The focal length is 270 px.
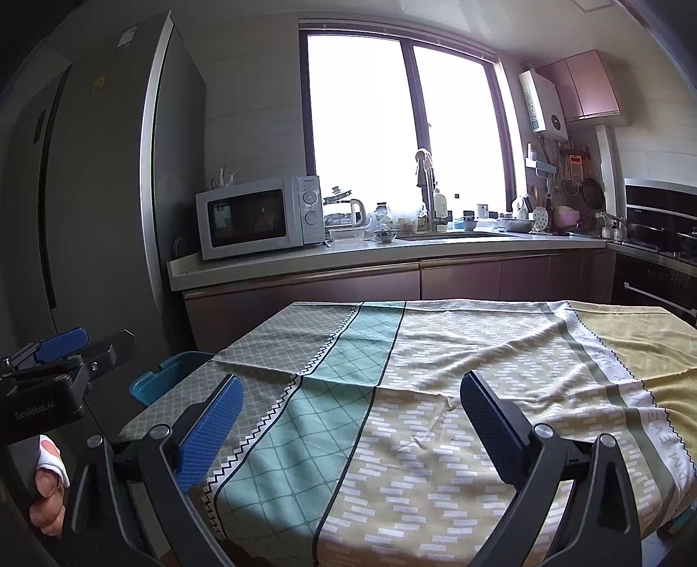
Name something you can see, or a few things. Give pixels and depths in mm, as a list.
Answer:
- patchwork cotton tablecloth (392, 393): 257 mm

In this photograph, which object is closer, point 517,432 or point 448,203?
point 517,432

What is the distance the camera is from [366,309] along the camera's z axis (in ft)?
1.681

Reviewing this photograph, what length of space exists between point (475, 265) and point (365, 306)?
53.1 centimetres

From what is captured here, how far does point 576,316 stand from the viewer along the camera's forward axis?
0.359 m

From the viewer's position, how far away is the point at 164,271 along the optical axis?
0.634 meters

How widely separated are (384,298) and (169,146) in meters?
0.881

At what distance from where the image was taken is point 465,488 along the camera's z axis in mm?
142

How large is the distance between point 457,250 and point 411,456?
0.753 meters

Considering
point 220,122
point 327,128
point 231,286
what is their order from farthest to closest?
point 327,128
point 220,122
point 231,286

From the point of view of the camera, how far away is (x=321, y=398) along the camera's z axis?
0.870 feet

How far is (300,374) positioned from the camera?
1.002ft

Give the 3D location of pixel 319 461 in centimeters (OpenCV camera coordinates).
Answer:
(-2.4, 12.5, 18.3)

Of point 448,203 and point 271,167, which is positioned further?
point 448,203

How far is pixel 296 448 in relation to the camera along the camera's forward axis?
19.8 cm

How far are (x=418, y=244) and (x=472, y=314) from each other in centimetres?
39.8

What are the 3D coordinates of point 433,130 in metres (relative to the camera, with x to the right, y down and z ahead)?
(0.511, -1.058, 1.348)

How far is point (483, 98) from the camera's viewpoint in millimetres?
1331
